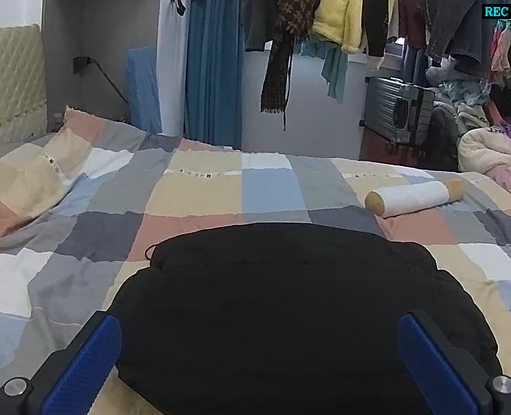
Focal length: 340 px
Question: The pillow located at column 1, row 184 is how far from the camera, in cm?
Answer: 70.2 cm

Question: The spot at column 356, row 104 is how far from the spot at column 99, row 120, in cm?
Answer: 203.0 cm

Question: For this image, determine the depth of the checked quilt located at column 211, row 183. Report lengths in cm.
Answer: 96.2 cm

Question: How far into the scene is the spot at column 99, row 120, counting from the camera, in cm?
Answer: 115.4 cm

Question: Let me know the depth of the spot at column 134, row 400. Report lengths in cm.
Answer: 35.6 cm

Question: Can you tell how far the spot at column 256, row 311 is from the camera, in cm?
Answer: 34.9 cm

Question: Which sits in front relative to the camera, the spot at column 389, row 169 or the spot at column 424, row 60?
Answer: the spot at column 389, row 169

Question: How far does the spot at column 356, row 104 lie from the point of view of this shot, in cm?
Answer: 254.2 cm

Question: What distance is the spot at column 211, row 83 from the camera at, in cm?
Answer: 232.1 cm

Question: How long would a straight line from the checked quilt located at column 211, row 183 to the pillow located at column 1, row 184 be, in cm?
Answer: 59.4 cm

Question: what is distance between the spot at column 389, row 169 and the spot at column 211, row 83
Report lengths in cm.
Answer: 157.9 cm

